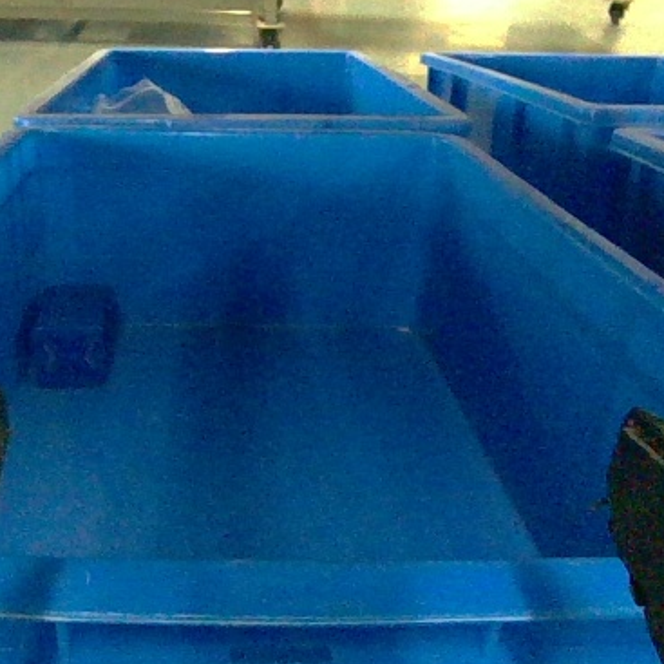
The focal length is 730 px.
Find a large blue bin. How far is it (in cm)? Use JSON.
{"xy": [304, 82], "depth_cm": 97.1}
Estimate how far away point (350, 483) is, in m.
0.415
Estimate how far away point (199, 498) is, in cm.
40.6
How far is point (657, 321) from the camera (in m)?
0.264
